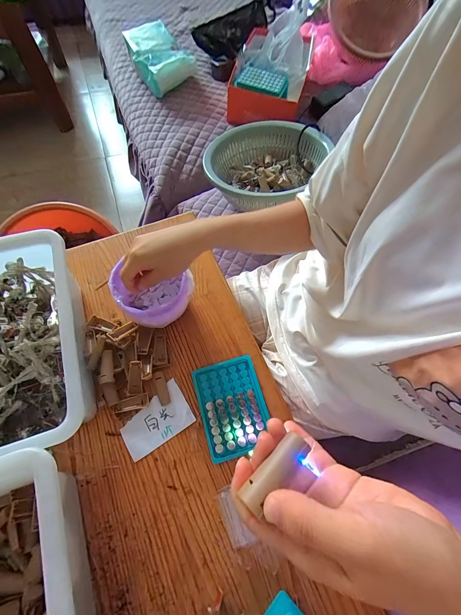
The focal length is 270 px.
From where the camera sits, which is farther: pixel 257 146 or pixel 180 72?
pixel 180 72

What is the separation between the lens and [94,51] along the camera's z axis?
1.458 meters

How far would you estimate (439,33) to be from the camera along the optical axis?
7.21 inches

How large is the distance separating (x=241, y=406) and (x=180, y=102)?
2.763 ft

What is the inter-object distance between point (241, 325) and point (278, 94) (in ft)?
2.084

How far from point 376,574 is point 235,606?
12.34 inches

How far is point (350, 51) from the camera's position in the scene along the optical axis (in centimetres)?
81.9

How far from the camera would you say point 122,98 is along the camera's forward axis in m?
0.892

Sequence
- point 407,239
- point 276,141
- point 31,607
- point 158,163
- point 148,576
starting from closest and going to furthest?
point 407,239 < point 31,607 < point 148,576 < point 276,141 < point 158,163

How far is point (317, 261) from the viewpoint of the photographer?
1.553 ft

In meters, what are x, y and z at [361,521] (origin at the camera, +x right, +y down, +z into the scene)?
(0.063, 0.103, 0.130)

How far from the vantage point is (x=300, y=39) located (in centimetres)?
70.0

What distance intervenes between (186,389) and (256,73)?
0.796m

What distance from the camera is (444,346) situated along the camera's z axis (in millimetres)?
222

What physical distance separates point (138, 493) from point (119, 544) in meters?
0.056

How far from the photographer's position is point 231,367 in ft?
1.400

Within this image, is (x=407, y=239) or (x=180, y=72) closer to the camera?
(x=407, y=239)

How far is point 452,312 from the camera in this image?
223 millimetres

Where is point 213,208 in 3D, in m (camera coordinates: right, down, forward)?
(-0.042, -0.251, 0.685)

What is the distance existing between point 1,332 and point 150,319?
0.593 feet

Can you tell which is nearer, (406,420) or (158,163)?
(406,420)

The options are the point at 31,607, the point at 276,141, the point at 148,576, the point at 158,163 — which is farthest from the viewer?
the point at 158,163

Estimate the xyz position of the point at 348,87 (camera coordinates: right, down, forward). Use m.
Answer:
(0.370, -0.688, 0.844)
